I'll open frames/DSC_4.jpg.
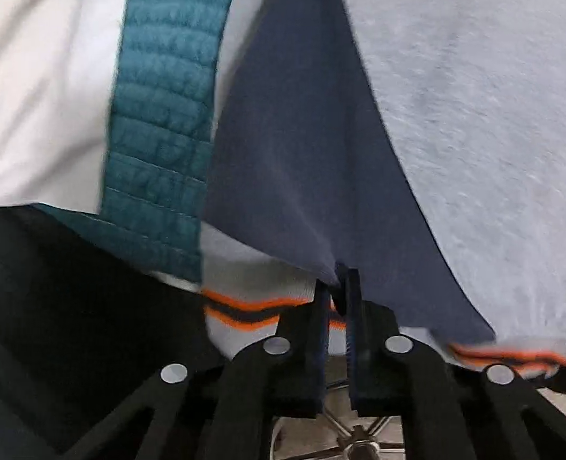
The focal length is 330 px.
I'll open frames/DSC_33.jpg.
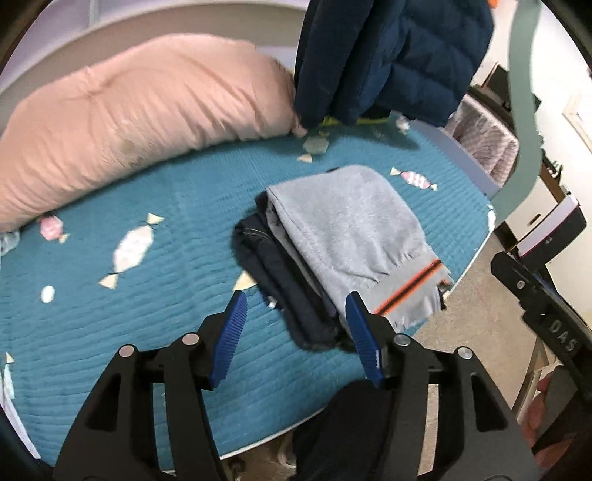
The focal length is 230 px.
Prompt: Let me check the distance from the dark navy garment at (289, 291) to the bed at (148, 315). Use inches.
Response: roughly 8.1 inches

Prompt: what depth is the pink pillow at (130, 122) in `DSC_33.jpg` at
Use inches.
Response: roughly 12.2 inches

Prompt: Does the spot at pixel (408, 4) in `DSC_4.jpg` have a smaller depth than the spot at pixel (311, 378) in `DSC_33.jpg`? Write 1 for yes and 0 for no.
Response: 1

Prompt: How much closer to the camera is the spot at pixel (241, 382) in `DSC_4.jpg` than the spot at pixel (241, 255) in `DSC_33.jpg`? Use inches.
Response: 10.6 inches

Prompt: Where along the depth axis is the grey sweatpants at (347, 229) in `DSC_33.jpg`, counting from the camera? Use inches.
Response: roughly 13.2 inches

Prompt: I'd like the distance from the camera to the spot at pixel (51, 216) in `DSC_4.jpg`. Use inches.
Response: roughly 6.3 inches

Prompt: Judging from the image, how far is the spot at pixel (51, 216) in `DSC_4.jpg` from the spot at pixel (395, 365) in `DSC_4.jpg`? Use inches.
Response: roughly 7.4 inches

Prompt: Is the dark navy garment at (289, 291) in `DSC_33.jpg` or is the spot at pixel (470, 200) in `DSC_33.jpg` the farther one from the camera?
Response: the spot at pixel (470, 200) in `DSC_33.jpg`

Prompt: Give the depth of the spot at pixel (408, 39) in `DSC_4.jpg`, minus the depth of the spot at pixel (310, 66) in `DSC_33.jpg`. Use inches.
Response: -8.5 inches

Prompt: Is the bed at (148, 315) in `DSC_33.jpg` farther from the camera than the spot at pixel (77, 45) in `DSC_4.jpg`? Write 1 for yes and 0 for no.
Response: 1

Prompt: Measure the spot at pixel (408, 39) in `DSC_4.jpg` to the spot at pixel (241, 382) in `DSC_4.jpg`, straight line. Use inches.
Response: roughly 6.9 inches

